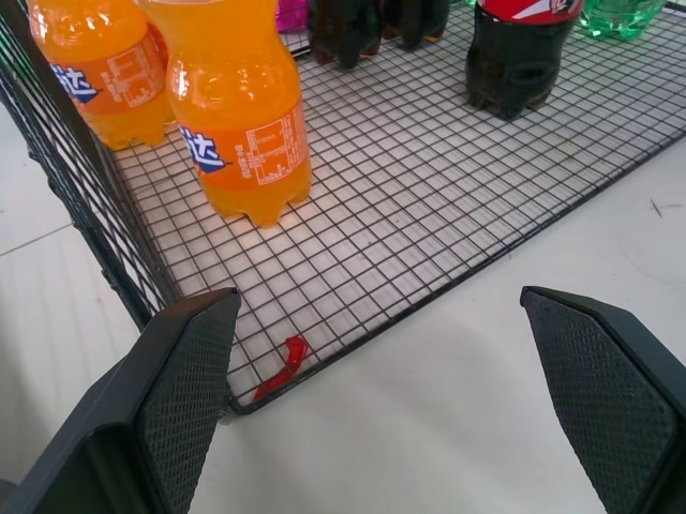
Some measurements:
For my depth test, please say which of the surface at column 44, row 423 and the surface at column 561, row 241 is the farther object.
It would be the surface at column 561, row 241.
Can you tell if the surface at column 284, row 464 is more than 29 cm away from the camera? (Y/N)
N
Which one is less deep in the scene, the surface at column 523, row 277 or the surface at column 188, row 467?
The surface at column 188, row 467 is closer.
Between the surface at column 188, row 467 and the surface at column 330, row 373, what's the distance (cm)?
Close to 11 cm.
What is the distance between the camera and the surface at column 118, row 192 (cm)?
About 26 cm from the camera.
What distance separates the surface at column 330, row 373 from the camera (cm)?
It's roughly 18 cm from the lens.
